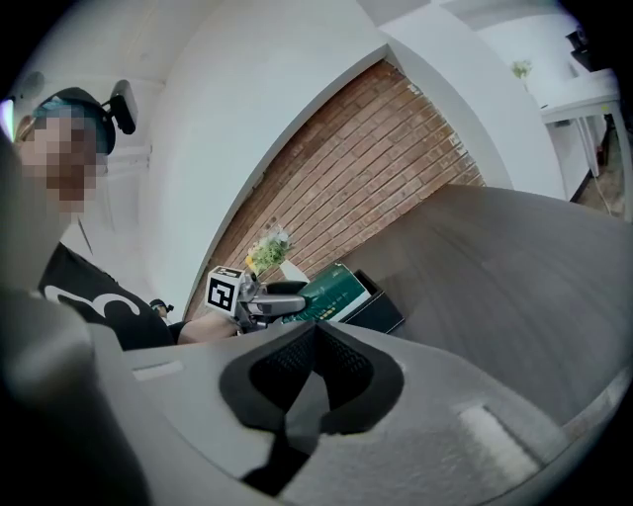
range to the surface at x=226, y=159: 674 millimeters
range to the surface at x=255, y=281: 296 millimeters
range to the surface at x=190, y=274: 1295 millimeters
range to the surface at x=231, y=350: 61 millimeters
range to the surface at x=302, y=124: 568 millimeters
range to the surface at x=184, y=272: 1334 millimeters
